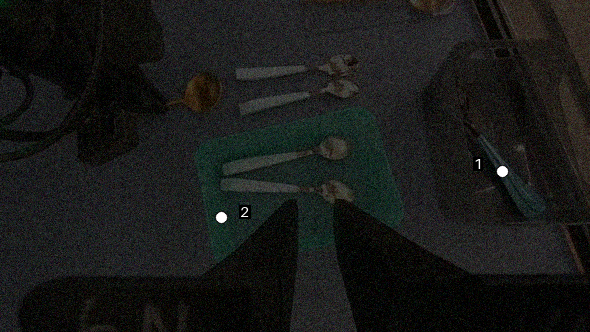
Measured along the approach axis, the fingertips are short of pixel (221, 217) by 19 cm.
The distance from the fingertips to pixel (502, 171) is 34 cm.
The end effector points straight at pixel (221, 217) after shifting 9 cm to the left and 12 cm down.
